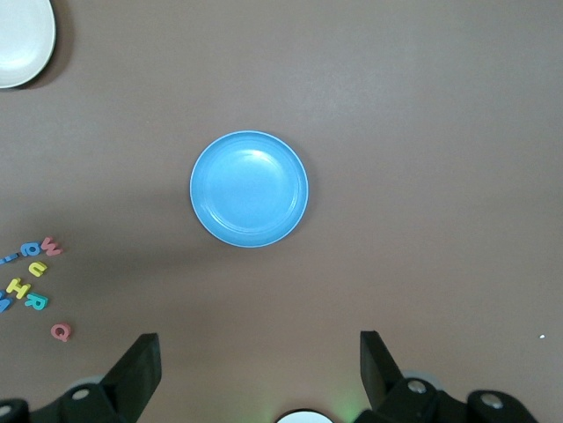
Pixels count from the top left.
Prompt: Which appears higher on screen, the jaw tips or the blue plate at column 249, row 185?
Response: the blue plate at column 249, row 185

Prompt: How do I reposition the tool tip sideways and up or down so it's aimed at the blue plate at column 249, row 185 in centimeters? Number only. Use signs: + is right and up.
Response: -4.4, 5.7

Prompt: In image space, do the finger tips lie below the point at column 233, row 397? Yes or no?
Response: no

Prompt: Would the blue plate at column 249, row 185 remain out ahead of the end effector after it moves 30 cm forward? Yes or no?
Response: yes

